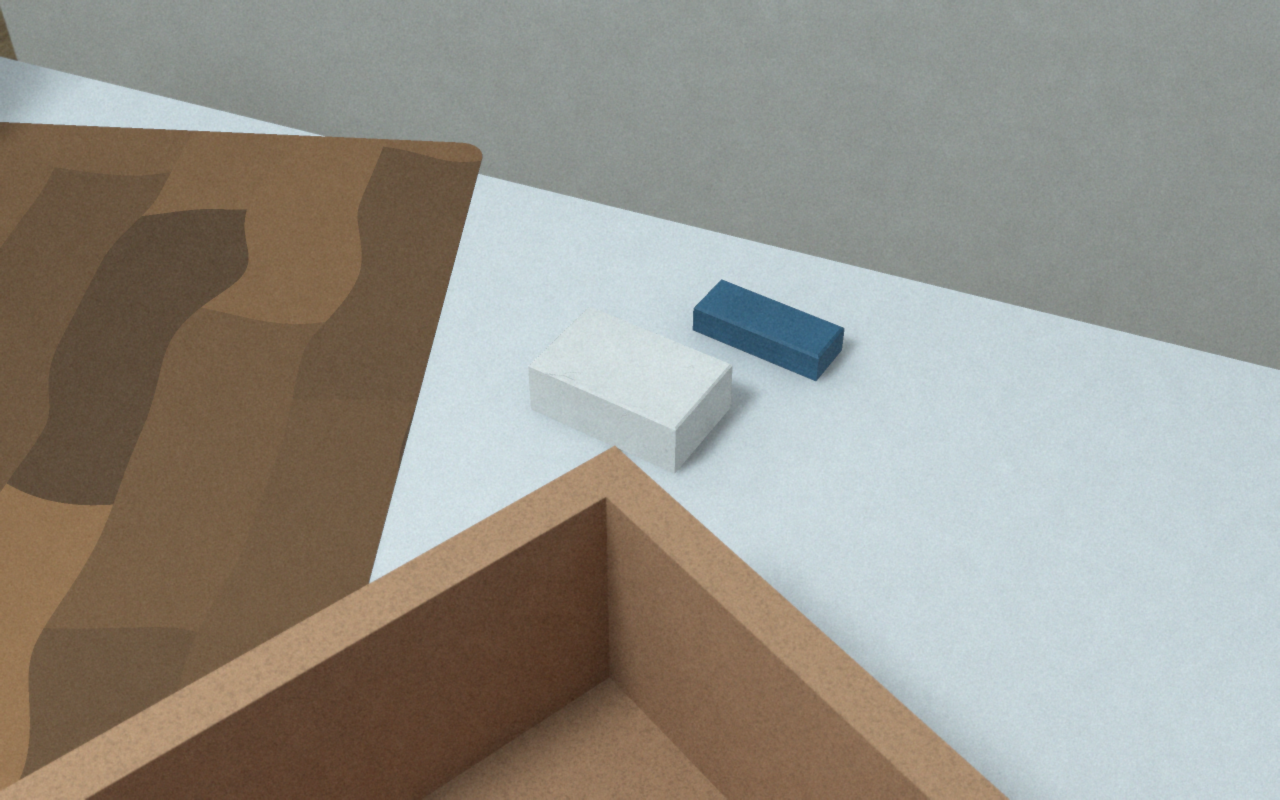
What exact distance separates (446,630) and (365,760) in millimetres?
39

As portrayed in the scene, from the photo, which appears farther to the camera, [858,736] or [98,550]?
[98,550]

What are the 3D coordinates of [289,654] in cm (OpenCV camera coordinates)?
(-7.6, 5.5, 32.8)

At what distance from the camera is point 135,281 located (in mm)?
541

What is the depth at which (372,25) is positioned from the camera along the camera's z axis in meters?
0.857

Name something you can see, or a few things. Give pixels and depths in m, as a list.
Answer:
- block [631,388]: 0.471 m

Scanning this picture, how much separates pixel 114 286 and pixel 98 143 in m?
0.095

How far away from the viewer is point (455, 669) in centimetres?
36.2

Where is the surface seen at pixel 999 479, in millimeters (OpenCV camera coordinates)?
(112, 25, 471)

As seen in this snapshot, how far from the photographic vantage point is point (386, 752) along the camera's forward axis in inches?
14.26

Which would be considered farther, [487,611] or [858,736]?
[487,611]

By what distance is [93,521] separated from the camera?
0.457 meters

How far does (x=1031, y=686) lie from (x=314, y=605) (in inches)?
7.97

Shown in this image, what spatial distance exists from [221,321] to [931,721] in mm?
278

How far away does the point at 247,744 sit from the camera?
0.326m

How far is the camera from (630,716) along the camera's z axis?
40.3 cm

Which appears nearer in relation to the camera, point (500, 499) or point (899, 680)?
point (899, 680)

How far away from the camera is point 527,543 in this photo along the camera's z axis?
352 millimetres
